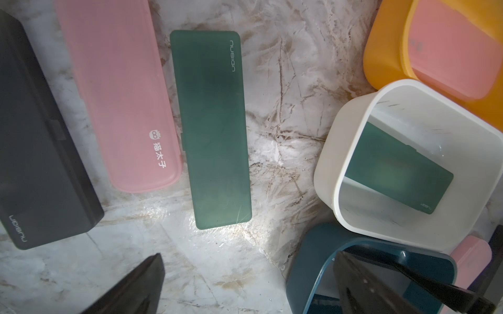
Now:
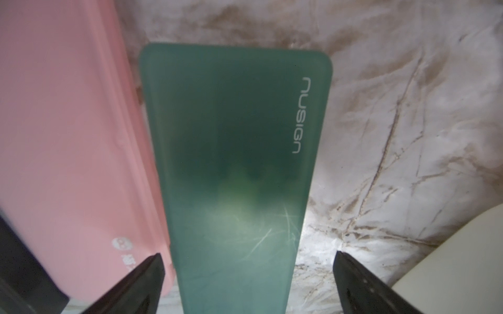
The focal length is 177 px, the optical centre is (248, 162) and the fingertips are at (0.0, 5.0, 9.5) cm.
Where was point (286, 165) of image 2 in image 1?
[231, 77]
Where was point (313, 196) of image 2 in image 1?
[253, 112]
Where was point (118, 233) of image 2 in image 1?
[153, 127]
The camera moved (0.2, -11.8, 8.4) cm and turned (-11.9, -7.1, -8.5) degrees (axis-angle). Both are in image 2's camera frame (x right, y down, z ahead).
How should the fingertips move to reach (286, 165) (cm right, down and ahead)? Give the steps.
Same point in image 1: (231, 77)
Lens distortion: small
Corrected for the turn = (231, 77) rotated by (11.9, 7.1, 8.5) degrees = (270, 26)
Disparity in y = 26 - 165 = -139 px
Pixels from centre = 26 - 162 = -136 px
Depth = (focal length * move down - pixels from centre * move ahead) / disparity = (177 * (-11.8) - (-136) * 8.4) / (-139) = (-2088.6 - (-1142.4)) / (-139) = -946.2 / (-139) = 6.8 cm
Right of the camera = (x - centre x) * depth / focal length = (286 - 248) * 6.8 / 177 = 1.5 cm
Down from the camera = (y - centre y) * depth / focal length = (165 - 162) * 6.8 / 177 = 0.1 cm
From the fingertips = (right, down, depth) - fingertips = (1.5, 0.1, 6.8) - (0.0, 5.0, 9.5) = (1.5, -4.9, -2.7) cm
Between the fingers? no
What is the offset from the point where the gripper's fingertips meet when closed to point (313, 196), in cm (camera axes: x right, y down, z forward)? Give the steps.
Same point in image 1: (253, 112)
Lens distortion: small
Corrected for the turn = (253, 112) rotated by (11.9, 7.1, 8.5) degrees = (288, 71)
Disparity in y = 71 - 196 = -125 px
Pixels from centre = 71 - 162 = -91 px
Depth = (focal length * move down - pixels from centre * move ahead) / disparity = (177 * (-11.8) - (-91) * 8.4) / (-125) = (-2088.6 - (-764.4)) / (-125) = -1324.2 / (-125) = 10.6 cm
Right of the camera = (x - centre x) * depth / focal length = (313 - 248) * 10.6 / 177 = 3.9 cm
Down from the camera = (y - centre y) * depth / focal length = (196 - 162) * 10.6 / 177 = 2.0 cm
From the fingertips = (right, down, depth) - fingertips = (3.9, 2.0, 10.6) - (0.0, 5.0, 9.5) = (3.9, -3.0, 1.1) cm
Between the fingers? no
